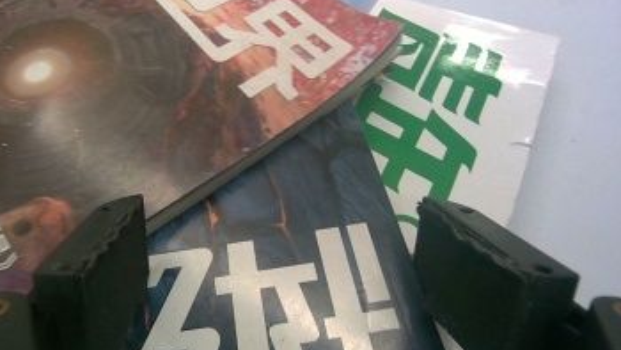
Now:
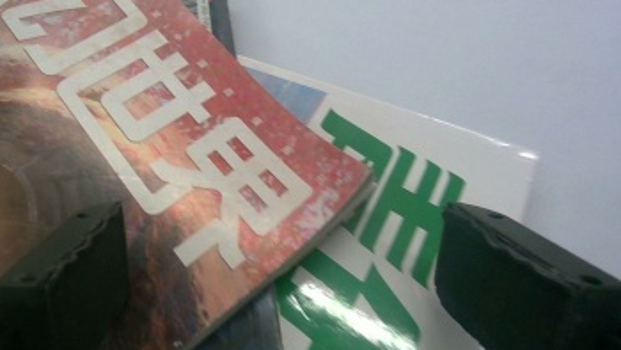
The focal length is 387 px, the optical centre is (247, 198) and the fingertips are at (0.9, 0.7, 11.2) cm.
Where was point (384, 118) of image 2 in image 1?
[429, 15]
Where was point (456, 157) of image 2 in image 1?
[494, 40]
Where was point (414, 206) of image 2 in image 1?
[462, 72]
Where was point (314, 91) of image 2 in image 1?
out of view
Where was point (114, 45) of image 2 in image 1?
out of view
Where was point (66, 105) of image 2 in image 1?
out of view
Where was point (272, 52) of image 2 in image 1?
out of view
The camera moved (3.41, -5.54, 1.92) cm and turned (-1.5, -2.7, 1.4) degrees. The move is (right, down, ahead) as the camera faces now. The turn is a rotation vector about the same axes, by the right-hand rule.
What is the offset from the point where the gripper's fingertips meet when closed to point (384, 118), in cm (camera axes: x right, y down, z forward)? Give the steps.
Same point in image 1: (429, 15)
Lens distortion: small
With the camera's turn undone = (429, 15) rotated by (1.5, 2.7, -1.4) degrees = (450, -7)
Parallax in y = -7 − 118 = -125 px
Pixels from centre = -7 − 198 = -205 px
Depth = (focal length × move down − pixels from centre × move ahead) / parallax = (387 × (-5.54) − (-205) × 1.92) / (-125) = (-2143.98 − (-393.6)) / (-125) = -1750.38 / (-125) = 14.0 cm
Right of the camera = (x − centre x) × depth / focal length = (384 − 247) × 14.0 / 387 = 5.0 cm
Down from the camera = (y − centre y) × depth / focal length = (118 − 198) × 14.0 / 387 = -2.9 cm
From the fingertips = (right, down, depth) − fingertips = (5.0, -2.9, 14.0) − (0.9, 0.7, 11.2) = (4.1, -3.6, 2.8) cm
Between the fingers? no
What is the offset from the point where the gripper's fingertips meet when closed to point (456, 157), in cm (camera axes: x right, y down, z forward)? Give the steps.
Same point in image 1: (494, 40)
Lens distortion: small
With the camera's turn undone = (494, 40) rotated by (1.5, 2.7, -1.4) degrees = (519, 16)
Parallax in y = 16 − 157 = -141 px
Pixels from centre = 16 − 198 = -182 px
Depth = (focal length × move down − pixels from centre × move ahead) / parallax = (387 × (-5.54) − (-182) × 1.92) / (-141) = (-2143.98 − (-349.44)) / (-141) = -1794.54 / (-141) = 12.7 cm
Right of the camera = (x − centre x) × depth / focal length = (456 − 247) × 12.7 / 387 = 6.9 cm
Down from the camera = (y − centre y) × depth / focal length = (157 − 198) × 12.7 / 387 = -1.3 cm
From the fingertips = (right, down, depth) − fingertips = (6.9, -1.3, 12.7) − (0.9, 0.7, 11.2) = (6.0, -2.0, 1.5) cm
Between the fingers? no
